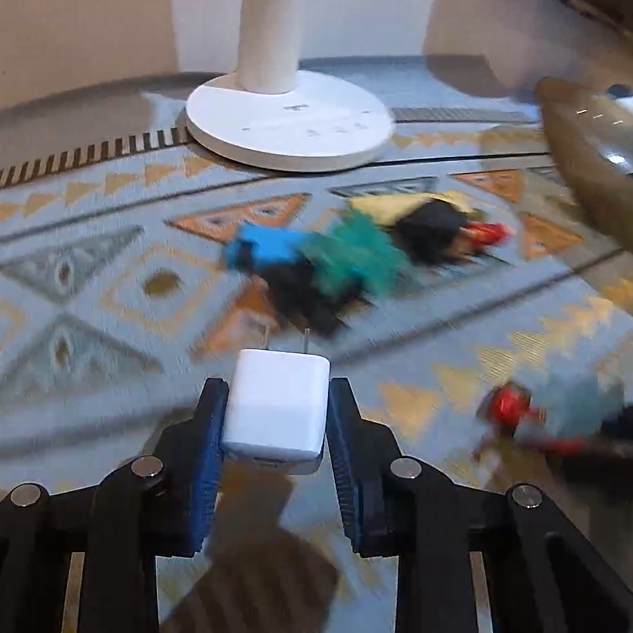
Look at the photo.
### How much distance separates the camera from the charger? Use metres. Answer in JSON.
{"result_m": 0.10}

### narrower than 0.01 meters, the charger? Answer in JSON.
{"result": false}

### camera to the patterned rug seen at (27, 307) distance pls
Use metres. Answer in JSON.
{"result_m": 0.17}

